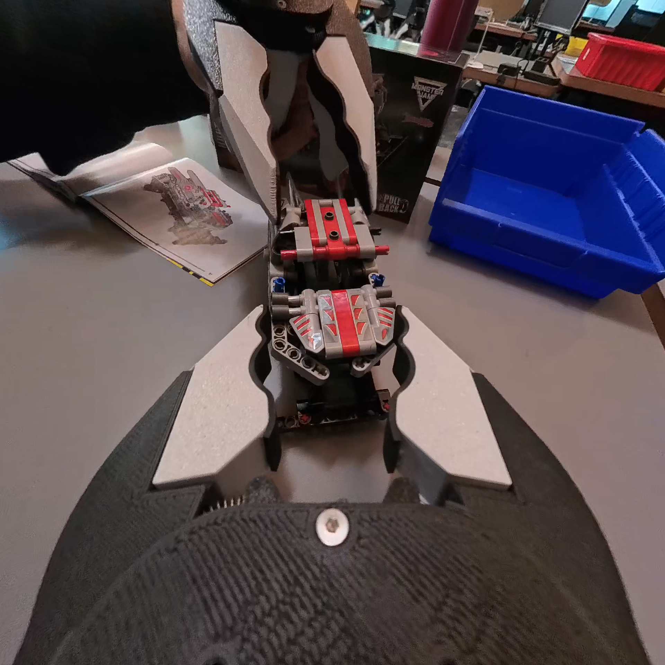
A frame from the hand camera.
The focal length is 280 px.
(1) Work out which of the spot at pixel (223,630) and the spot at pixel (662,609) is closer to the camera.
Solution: spot at pixel (223,630)
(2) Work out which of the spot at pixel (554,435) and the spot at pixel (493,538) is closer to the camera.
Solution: spot at pixel (493,538)
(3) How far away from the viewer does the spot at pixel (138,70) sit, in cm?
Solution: 20.4
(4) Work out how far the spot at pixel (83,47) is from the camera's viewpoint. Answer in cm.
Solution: 19.0
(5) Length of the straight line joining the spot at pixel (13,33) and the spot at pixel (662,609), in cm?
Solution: 49.6
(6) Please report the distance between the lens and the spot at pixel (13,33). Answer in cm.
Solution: 18.0
